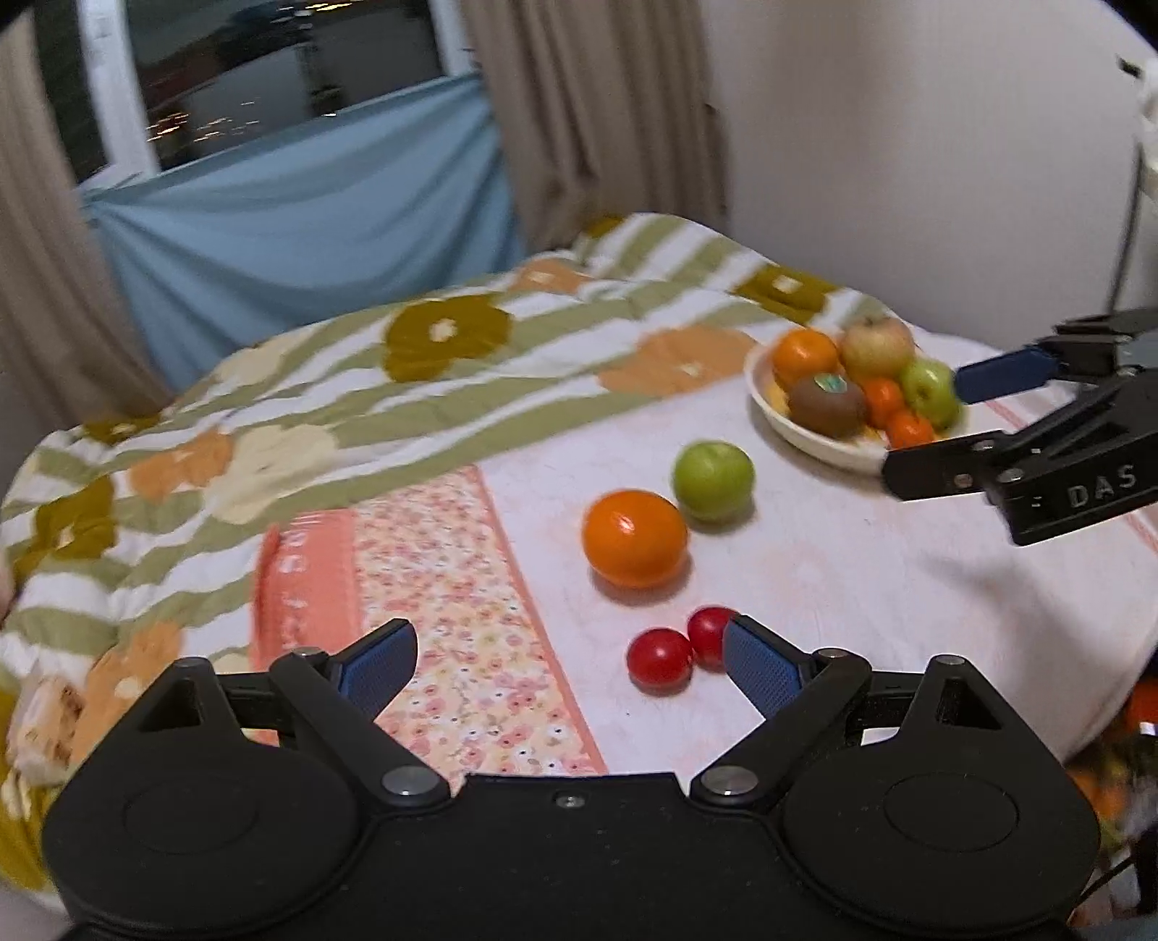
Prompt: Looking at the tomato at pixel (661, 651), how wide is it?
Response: 3.3 centimetres

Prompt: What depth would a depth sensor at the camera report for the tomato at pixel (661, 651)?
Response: 25.7 centimetres

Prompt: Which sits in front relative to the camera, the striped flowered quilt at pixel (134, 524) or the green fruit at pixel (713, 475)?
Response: the green fruit

